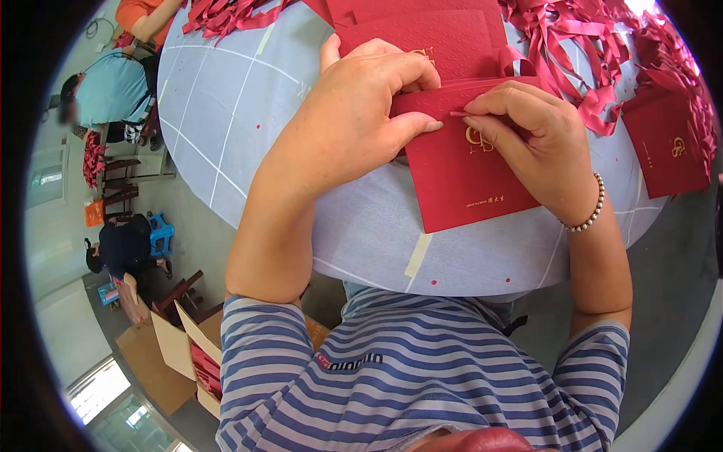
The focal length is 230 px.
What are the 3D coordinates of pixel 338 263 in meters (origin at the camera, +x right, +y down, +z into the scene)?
(-0.049, 0.042, 0.260)

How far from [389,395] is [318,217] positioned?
0.200 m

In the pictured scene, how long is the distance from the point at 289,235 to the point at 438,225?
0.144 m

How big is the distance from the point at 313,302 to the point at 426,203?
121.8cm

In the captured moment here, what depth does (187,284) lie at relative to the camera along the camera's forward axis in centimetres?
136.5

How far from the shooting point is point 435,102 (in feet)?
0.523

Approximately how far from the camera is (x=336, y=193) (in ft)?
0.800

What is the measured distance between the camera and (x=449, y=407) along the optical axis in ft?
0.490

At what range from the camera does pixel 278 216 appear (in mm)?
146

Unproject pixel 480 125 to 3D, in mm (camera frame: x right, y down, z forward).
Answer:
(74, -75, 150)

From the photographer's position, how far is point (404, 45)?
15.8cm

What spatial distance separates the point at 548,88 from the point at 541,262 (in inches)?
8.00

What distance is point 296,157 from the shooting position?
121 millimetres

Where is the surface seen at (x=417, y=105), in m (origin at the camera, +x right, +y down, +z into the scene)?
(0.028, -0.094, 0.160)

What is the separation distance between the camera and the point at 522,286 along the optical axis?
23.6cm

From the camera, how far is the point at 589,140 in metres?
0.184
